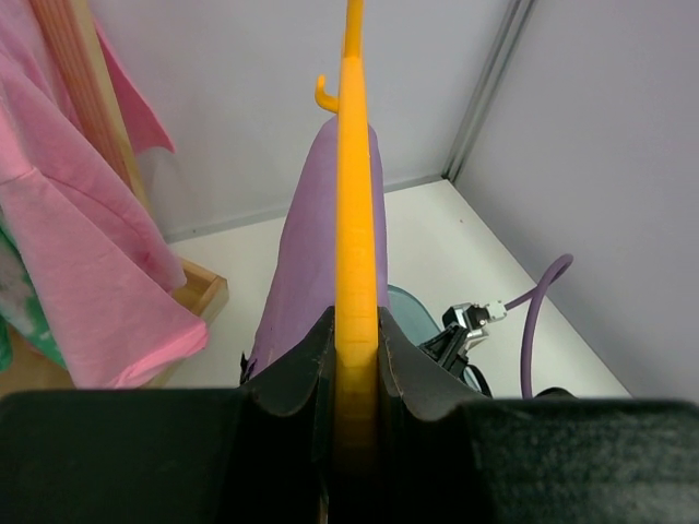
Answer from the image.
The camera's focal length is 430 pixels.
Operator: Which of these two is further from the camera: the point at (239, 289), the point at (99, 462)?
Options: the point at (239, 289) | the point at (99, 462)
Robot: the point at (239, 289)
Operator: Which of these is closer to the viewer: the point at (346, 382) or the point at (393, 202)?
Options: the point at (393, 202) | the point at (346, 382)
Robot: the point at (346, 382)
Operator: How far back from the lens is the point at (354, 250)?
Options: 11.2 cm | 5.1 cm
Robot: 11.2 cm
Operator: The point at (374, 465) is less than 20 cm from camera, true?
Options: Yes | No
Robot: Yes
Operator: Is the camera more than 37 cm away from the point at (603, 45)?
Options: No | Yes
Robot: Yes
